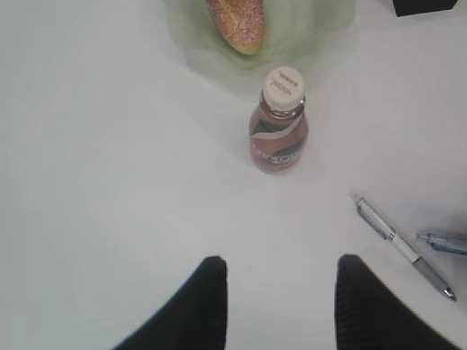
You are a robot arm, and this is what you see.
Q: Which way is the grey pen at pixel (x=366, y=212) from the fingertips, left or right, and how far, in millimetres? Tell me briefly.
A: Probably 94 millimeters to the right.
Q: Can you tell how far the grey pen at pixel (x=366, y=212) is from the camera, in millimetres? Tell me briefly.
A: Looks like 473 millimeters.
